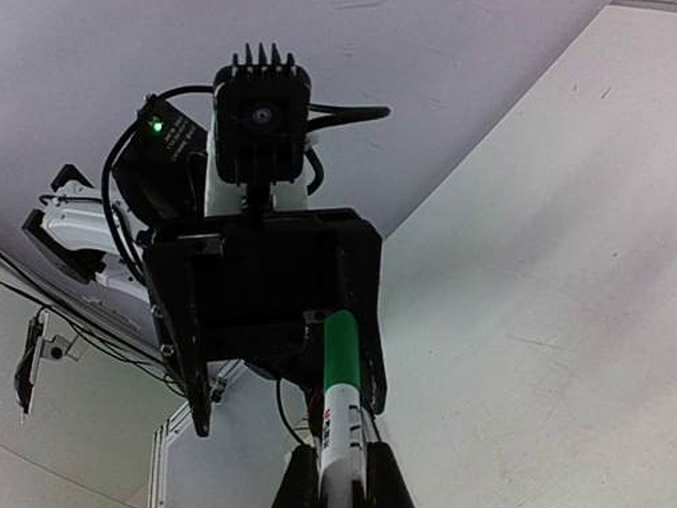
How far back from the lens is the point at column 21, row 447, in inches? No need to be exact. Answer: 52 in
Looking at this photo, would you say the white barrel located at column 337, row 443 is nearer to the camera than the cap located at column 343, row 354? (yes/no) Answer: yes
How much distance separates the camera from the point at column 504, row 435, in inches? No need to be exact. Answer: 16 in
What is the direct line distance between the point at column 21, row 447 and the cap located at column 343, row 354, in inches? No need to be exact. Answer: 71 in
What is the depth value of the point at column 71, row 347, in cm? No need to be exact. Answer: 80 cm
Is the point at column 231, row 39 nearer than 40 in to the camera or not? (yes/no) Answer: yes
